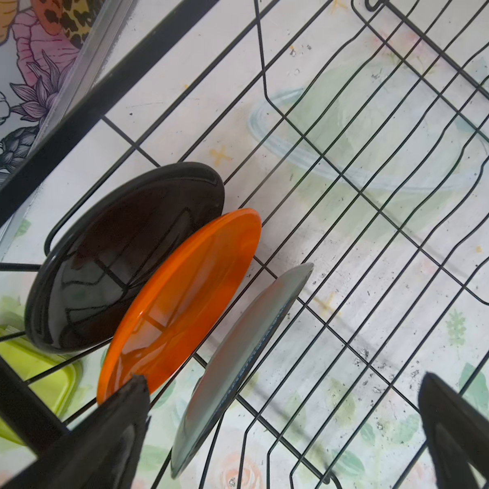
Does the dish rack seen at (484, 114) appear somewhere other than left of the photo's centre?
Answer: Yes
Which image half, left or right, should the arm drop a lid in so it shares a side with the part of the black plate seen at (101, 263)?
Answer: Left
